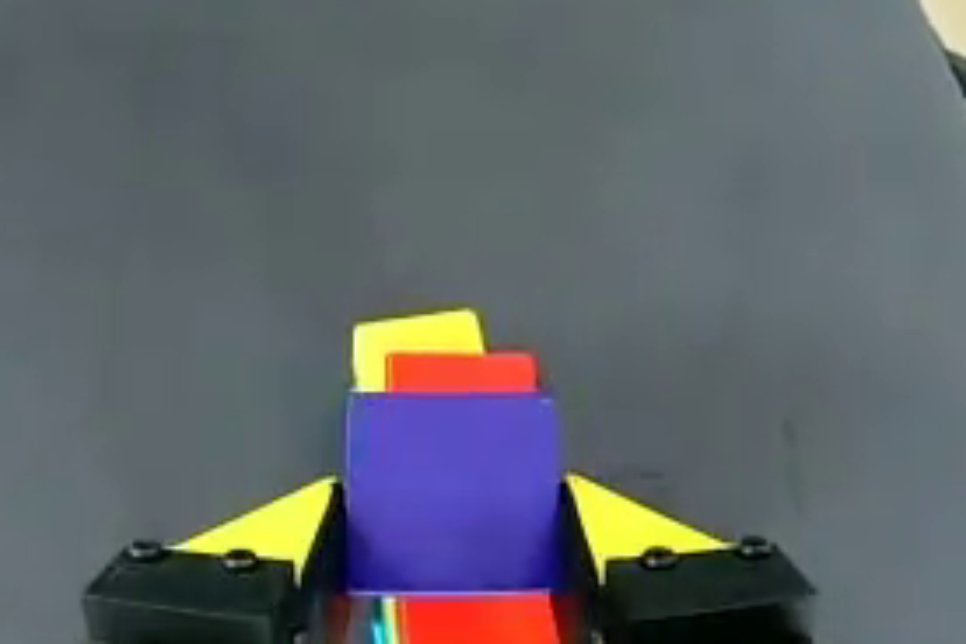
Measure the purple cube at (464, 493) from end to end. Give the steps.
Physical span: about 3.8 cm
Edges: (344, 493), (558, 493)
Apparent span = 558 - 344 = 214 px
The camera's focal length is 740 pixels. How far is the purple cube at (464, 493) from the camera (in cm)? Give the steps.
Depth = focal length * physical span / apparent span = 740 * 3.8 / 214 = 13.1 cm
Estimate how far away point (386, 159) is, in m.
0.30
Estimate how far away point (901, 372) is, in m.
0.29
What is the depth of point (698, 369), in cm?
27.7
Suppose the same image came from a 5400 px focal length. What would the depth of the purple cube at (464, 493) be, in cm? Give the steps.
Depth = focal length * physical span / apparent span = 5400 * 3.8 / 214 = 95.9 cm
